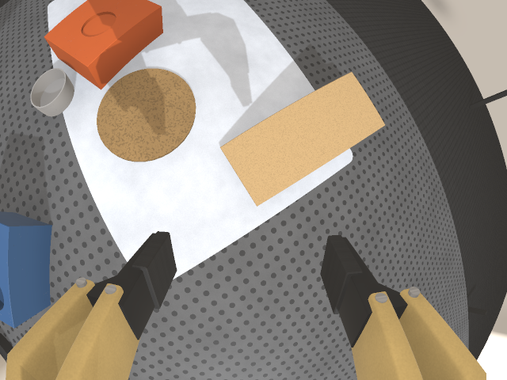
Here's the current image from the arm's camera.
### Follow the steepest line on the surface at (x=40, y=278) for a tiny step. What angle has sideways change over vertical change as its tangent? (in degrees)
0 deg.

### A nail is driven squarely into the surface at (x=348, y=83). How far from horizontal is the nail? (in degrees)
69 deg.

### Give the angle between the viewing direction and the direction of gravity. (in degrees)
17 deg.

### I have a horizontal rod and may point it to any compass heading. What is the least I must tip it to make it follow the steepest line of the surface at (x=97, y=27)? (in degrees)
0 deg.

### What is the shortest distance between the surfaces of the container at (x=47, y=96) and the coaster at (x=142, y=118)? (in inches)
1.6 inches.

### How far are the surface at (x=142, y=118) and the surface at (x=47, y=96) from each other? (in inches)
5.0 inches.

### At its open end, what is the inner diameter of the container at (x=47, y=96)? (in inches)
1.8 inches.

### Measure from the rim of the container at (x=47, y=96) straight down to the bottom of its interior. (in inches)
0.8 inches.

